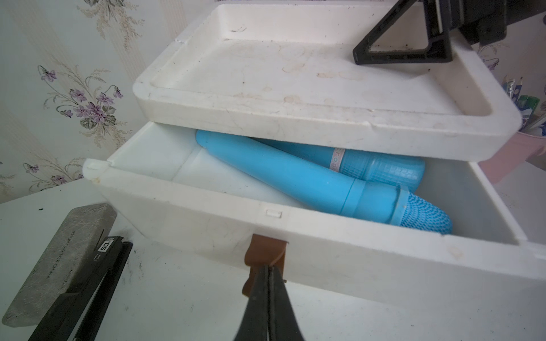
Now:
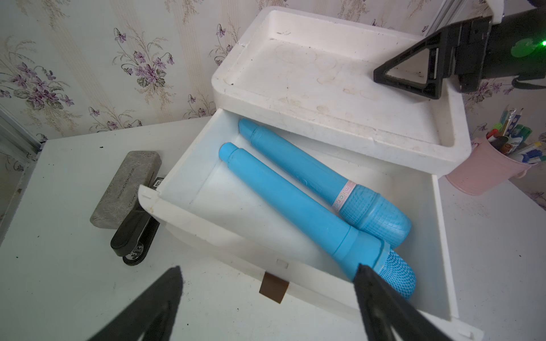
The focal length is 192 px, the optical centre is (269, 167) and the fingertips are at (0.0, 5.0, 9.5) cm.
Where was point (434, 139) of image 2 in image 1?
[455, 112]
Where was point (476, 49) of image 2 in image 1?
out of view
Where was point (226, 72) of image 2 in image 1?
[154, 73]
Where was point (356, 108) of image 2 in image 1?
[337, 92]
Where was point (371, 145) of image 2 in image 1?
[369, 134]
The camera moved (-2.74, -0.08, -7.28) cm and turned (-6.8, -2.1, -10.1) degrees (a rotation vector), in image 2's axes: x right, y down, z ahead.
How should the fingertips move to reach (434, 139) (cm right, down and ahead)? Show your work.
In image 1: (455, 112)
Lens distortion: small
Corrected for the turn = (455, 112) rotated by (6.8, 2.1, 10.1) degrees = (485, 121)
Shift in x = 485 - 434 = 51 px
Pixels from centre = 485 - 269 = 216 px
Depth = (focal length * move right - pixels from centre * move ahead) / shift = (192 * (-2.74) - 216 * (-7.28)) / 51 = (-526.08 - (-1572.48)) / 51 = 1046.4 / 51 = 20.5 cm
Right of the camera = (x - centre x) * depth / focal length = (434 - 269) * 20.5 / 192 = 17.6 cm
Down from the camera = (y - centre y) * depth / focal length = (139 - 167) * 20.5 / 192 = -3.0 cm
Offset = (right, down, depth) - fingertips = (17.6, -3.0, 20.5) - (0.0, 5.0, 9.5) = (17.6, -8.0, 11.0) cm
Between the fingers? no
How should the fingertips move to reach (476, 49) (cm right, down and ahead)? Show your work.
In image 1: out of view, so can't triangulate
Estimated depth: about 18.1 cm
Right of the camera: about 19.6 cm
Down from the camera: about -10.5 cm
Offset = (right, down, depth) - fingertips = (19.6, -10.5, 18.1) - (0.0, 5.0, 9.5) = (19.6, -15.5, 8.6) cm
Between the fingers? no
